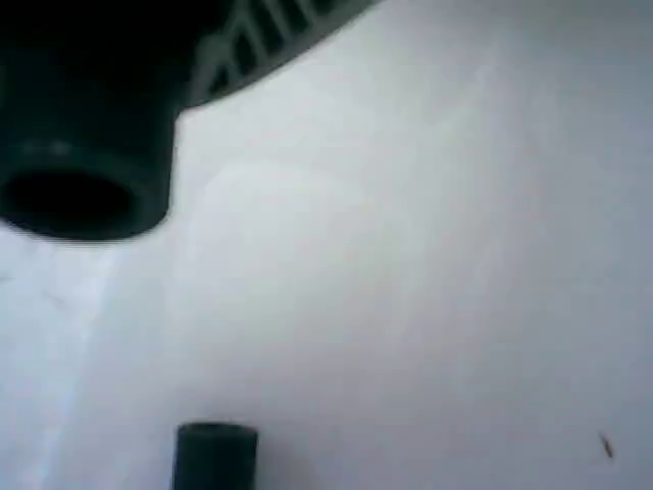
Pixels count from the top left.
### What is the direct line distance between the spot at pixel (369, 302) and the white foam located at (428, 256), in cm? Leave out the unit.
4.2

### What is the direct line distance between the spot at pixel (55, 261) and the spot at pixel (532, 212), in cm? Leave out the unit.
26.1

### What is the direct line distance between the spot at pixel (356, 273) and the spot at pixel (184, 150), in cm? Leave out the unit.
11.4

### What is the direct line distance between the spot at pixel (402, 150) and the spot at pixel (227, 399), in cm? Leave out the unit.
16.8

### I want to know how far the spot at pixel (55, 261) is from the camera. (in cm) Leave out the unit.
24.2

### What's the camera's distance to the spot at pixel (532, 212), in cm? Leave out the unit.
26.5

